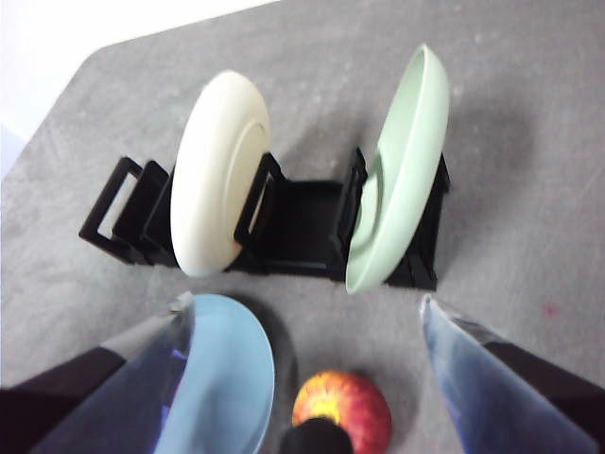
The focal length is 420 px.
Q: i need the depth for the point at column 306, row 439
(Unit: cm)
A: about 8.5 cm
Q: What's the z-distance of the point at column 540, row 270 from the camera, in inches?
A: about 13.9 in
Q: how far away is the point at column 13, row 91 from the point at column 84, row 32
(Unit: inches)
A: about 14.3 in
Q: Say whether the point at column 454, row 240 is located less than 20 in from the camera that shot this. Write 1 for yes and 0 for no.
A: 1
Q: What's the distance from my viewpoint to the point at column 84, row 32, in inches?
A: about 36.6 in
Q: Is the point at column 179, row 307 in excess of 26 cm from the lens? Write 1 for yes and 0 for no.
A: 0
